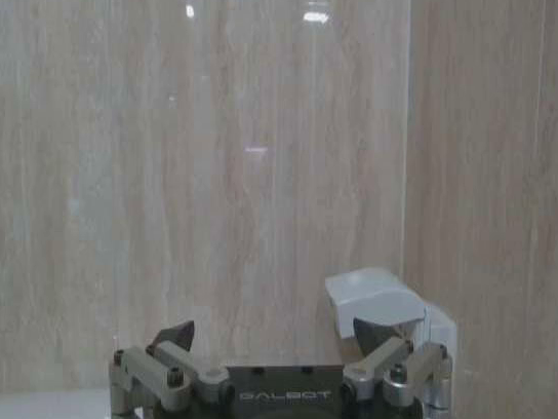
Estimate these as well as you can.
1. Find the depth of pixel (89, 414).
~15.8in
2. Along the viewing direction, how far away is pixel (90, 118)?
~18.9in
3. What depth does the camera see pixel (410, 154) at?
~19.8in
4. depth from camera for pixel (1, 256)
~19.2in
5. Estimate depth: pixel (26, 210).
~19.0in
